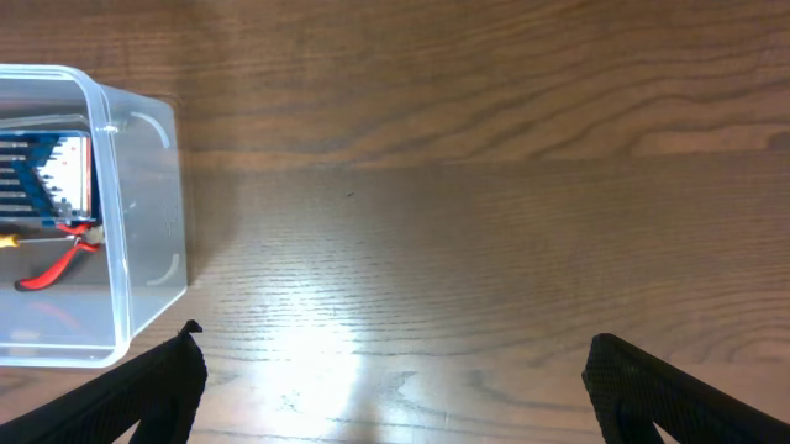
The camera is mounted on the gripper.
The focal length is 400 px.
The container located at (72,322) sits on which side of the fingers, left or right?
The answer is left.

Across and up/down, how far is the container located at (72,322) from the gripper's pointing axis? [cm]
Shift 28.8cm to the left and 16.1cm down.

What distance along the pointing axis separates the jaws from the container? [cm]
About 21.2cm.

